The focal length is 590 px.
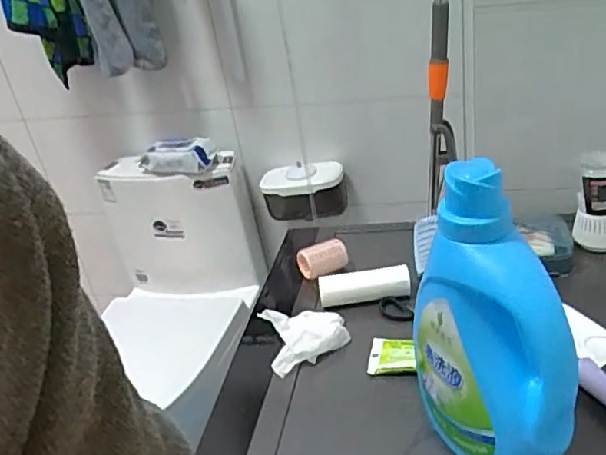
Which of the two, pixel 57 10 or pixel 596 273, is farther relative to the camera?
pixel 57 10

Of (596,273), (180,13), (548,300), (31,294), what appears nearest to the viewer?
(31,294)

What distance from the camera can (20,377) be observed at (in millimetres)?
187

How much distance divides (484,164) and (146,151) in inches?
43.47

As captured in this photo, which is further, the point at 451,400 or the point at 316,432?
the point at 316,432

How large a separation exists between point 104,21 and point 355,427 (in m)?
1.04

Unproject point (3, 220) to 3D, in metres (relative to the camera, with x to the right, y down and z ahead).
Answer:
(-0.089, -0.002, 0.187)

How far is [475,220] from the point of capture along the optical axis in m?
0.45

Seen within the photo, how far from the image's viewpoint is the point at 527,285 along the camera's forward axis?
0.45m

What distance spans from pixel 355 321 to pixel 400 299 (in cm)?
6.5

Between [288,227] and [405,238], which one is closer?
[405,238]

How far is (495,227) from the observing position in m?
0.45

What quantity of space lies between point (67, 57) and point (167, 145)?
28.3cm

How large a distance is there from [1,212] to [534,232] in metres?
0.74

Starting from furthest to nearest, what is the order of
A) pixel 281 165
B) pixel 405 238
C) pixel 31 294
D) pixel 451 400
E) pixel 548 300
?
1. pixel 281 165
2. pixel 405 238
3. pixel 451 400
4. pixel 548 300
5. pixel 31 294

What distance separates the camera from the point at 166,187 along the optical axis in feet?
4.76

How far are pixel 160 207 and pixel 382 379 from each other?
0.94m

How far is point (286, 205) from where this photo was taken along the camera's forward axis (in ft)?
4.86

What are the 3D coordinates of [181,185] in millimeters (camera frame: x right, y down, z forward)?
(-287, -101, 1453)

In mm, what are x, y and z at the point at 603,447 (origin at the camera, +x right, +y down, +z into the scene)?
(280, 206, 530)

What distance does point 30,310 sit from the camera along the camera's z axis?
189mm

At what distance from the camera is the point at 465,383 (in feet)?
1.66

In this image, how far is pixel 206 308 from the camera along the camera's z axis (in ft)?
5.14
